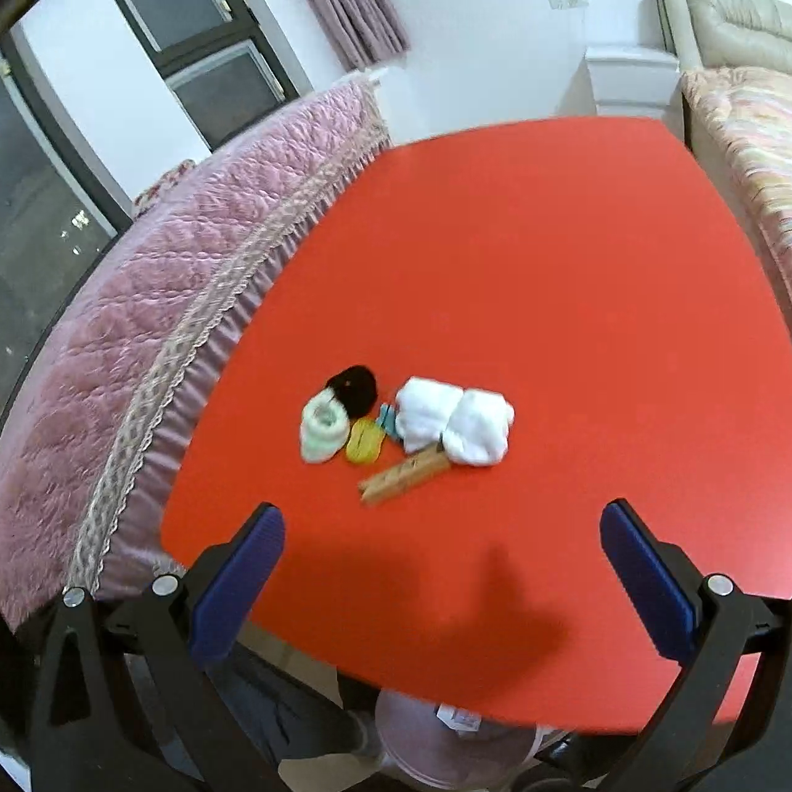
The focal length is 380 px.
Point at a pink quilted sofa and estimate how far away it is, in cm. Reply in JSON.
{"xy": [163, 296], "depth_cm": 33.0}
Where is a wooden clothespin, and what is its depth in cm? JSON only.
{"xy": [406, 478], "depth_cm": 22.4}
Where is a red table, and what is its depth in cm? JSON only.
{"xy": [563, 278], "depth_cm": 28.2}
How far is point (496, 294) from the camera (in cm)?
29.5
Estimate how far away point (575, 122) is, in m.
0.462
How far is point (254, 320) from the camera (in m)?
0.411
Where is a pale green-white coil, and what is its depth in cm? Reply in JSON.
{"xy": [321, 429], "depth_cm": 24.1}
